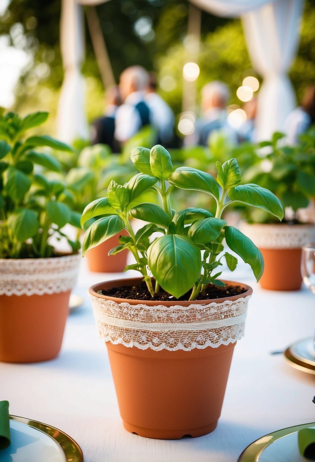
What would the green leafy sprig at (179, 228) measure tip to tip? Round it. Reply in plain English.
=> It's 17cm long.
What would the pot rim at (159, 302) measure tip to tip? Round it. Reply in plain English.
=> It's 14cm long.
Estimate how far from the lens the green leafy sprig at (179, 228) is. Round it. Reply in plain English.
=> Around 62cm.
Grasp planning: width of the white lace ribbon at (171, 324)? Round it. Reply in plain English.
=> I'd put it at 4cm.
